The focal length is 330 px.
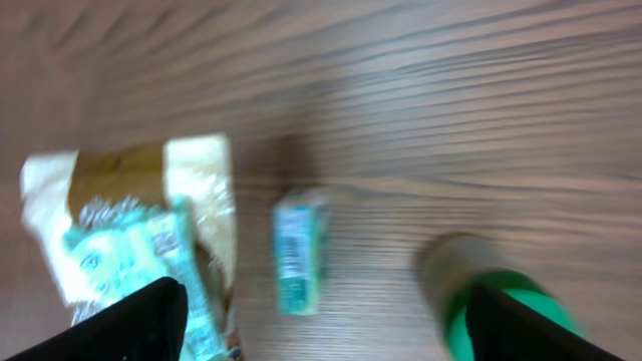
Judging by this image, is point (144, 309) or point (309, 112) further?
point (309, 112)

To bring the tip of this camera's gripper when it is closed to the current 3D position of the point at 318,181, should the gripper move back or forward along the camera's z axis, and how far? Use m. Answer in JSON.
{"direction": "forward", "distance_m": 0.146}

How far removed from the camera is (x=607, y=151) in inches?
9.01

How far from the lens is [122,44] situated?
0.744ft

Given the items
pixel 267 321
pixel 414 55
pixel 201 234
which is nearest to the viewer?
pixel 414 55

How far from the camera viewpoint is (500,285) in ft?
0.562

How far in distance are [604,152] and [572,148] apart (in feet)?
0.075

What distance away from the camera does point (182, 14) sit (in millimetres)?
221

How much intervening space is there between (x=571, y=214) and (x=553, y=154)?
0.048 metres

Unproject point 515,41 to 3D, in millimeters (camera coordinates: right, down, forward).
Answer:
(129, -94, 216)

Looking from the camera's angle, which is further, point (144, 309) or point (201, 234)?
point (201, 234)

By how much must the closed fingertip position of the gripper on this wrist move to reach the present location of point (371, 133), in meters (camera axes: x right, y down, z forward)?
(0.036, -0.067, 0.138)

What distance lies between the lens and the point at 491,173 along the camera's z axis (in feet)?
0.772

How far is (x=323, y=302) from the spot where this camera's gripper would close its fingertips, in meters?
0.179

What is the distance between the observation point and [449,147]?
0.763ft

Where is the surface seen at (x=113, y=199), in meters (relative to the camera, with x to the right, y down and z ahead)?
(-0.147, 0.013, 0.229)

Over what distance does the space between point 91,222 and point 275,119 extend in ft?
0.484

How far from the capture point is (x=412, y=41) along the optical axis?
219 millimetres

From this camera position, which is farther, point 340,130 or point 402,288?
point 402,288

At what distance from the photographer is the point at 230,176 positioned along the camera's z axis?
0.796 feet

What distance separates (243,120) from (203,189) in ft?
0.190

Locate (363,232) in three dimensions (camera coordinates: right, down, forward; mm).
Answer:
(32, 39, 248)

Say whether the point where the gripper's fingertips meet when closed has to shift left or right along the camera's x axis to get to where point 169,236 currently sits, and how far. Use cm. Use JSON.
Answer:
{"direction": "left", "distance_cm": 10.3}

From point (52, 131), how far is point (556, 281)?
0.400 metres

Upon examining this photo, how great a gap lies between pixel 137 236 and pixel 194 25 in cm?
14.8

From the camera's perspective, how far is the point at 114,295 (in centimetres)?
20.7

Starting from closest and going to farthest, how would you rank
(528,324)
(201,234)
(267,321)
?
1. (528,324)
2. (201,234)
3. (267,321)
